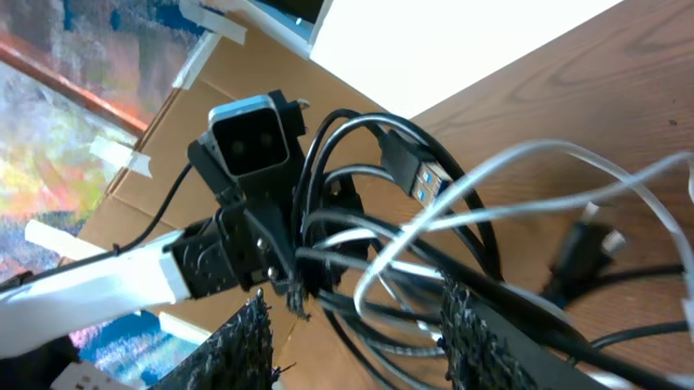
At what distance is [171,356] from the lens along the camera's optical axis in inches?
35.57

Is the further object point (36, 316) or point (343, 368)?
point (343, 368)

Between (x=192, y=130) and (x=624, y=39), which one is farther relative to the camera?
(x=192, y=130)

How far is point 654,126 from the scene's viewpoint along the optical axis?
326 mm

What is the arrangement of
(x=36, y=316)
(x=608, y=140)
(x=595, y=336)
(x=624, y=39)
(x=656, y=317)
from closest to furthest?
(x=656, y=317) → (x=595, y=336) → (x=36, y=316) → (x=608, y=140) → (x=624, y=39)

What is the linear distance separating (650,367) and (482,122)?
0.47 metres

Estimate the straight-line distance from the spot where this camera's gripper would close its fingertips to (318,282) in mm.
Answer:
80

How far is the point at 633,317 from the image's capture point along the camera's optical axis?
258mm

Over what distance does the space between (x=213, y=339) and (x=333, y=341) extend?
692 mm

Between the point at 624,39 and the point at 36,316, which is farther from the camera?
the point at 624,39

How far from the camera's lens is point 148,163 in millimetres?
909

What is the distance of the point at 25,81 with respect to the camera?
0.85 m

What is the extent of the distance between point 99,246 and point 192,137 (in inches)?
14.03

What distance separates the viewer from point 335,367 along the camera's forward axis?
25.12 inches

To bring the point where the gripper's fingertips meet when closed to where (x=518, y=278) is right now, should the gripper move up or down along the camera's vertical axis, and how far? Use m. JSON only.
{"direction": "down", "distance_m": 0.057}

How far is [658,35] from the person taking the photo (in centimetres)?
37.8

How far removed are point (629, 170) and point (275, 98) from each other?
0.33 m

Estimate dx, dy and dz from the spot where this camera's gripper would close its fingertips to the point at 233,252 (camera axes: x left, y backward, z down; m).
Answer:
(0.076, -0.149, 0.007)

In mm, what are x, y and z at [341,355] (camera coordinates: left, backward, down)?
(5, -647, 300)

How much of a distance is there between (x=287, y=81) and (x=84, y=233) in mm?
659

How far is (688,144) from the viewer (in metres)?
0.29

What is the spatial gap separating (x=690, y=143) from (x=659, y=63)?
121 mm

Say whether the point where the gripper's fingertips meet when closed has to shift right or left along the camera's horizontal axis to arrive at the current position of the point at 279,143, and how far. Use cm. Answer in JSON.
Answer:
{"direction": "left", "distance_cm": 4.1}

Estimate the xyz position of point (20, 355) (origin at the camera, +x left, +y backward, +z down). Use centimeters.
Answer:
(30.4, -32.8, 15.3)

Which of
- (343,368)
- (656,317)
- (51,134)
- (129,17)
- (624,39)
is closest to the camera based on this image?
(656,317)

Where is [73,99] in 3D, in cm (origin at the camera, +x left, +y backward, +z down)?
(68.1, -87.7, -23.7)

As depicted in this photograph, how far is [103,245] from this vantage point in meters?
0.87
